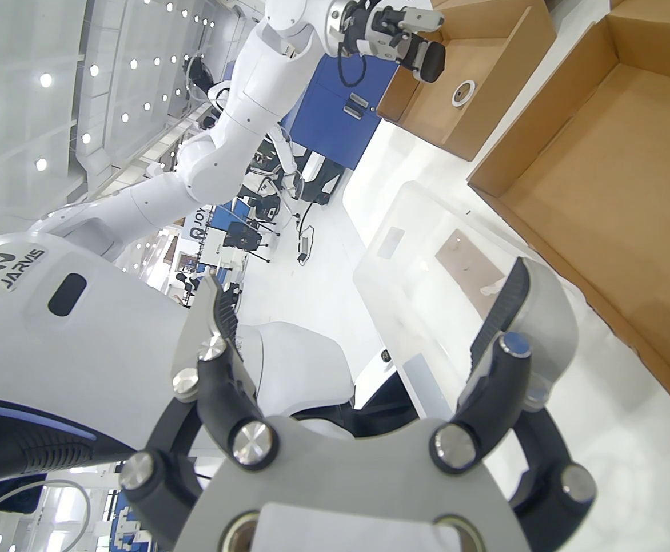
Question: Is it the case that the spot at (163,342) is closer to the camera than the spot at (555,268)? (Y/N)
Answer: N

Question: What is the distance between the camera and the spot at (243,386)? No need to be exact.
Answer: 8 centimetres

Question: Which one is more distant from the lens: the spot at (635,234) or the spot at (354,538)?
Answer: the spot at (635,234)

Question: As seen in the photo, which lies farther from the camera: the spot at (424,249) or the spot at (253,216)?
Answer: the spot at (253,216)

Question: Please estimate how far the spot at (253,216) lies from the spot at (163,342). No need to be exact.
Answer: 436 centimetres

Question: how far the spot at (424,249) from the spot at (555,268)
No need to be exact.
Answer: 24 centimetres

